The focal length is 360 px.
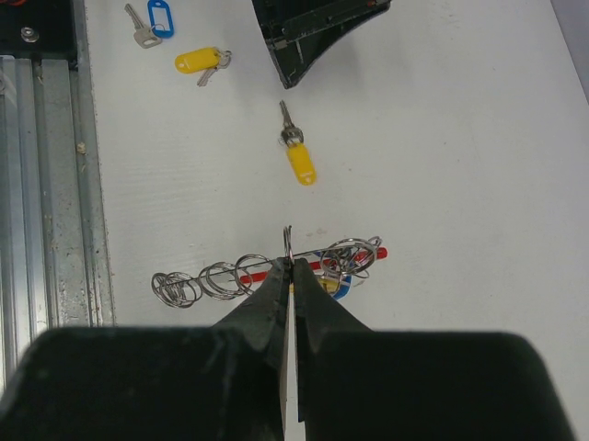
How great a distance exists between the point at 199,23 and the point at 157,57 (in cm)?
6.5

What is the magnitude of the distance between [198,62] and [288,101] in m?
0.104

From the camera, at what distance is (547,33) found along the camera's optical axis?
57.4cm

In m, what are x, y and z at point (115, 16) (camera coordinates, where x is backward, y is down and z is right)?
(-0.364, -0.213, -0.185)

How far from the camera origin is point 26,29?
0.329 m

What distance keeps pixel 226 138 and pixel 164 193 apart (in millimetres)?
86

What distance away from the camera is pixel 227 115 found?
37.6 centimetres

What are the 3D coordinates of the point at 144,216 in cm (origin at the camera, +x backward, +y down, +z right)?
(-32.8, -0.6, -13.9)

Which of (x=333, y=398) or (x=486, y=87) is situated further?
(x=486, y=87)

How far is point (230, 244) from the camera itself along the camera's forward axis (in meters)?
0.345

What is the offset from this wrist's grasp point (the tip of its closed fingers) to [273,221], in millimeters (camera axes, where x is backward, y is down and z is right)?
(-214, -19, -21)

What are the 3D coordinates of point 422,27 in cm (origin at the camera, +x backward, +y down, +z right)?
(-49.3, -27.3, 17.7)

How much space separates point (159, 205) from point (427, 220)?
0.967ft

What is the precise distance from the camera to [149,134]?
346mm

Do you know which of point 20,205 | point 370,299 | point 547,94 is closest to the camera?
point 20,205

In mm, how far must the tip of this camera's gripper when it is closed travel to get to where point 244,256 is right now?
195

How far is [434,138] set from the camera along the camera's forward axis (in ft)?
1.482

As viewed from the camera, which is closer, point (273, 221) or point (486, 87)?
point (273, 221)

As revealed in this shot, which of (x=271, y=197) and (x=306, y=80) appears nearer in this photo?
(x=271, y=197)

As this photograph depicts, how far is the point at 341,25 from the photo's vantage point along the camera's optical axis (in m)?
0.285

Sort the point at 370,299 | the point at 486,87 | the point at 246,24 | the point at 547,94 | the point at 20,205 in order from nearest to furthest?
the point at 20,205 < the point at 370,299 < the point at 246,24 < the point at 486,87 < the point at 547,94

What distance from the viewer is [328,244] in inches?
14.77

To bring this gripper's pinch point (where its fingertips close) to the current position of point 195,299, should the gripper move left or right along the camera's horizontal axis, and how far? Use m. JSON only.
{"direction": "left", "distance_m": 0.089}

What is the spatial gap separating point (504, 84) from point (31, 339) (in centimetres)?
63.7

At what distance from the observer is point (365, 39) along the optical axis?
45.7 cm

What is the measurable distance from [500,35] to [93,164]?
23.18 inches

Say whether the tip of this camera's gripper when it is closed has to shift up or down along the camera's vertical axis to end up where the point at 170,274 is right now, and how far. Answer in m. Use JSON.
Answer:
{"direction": "down", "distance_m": 0.029}
